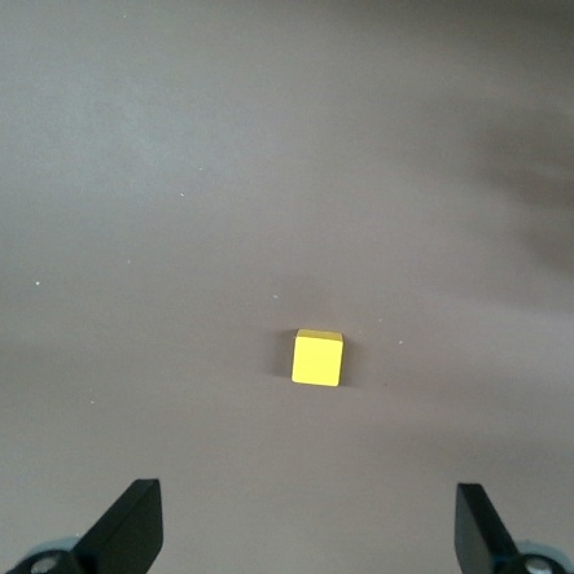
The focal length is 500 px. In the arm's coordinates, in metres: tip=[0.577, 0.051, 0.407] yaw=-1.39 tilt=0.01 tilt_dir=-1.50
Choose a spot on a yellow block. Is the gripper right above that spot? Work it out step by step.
Yellow block: pixel (319, 349)
Spot straight below the gripper: (328, 322)
Offset right in the picture ≈ -0.010 m
Offset up in the picture ≈ -0.021 m
Picture right, in the arm's axes = (cos(yaw), sin(yaw)) = (cos(-1.39), sin(-1.39)) = (0.180, -0.984)
Picture up, in the arm's axes = (-sin(yaw), cos(yaw)) = (0.984, 0.180)
Move = offset right * picture right + offset up * picture up = -0.010 * (0.180, -0.984) + (-0.021) * (0.984, 0.180) = (-0.022, 0.006) m
Target = tip + move = (0.577, 0.051) + (-0.022, 0.006) = (0.555, 0.057) m
Distance to move = sqrt((-0.022)^2 + 0.006^2) = 0.023 m
Lined up (within 0.02 m)? 0.023 >= 0.02, so no
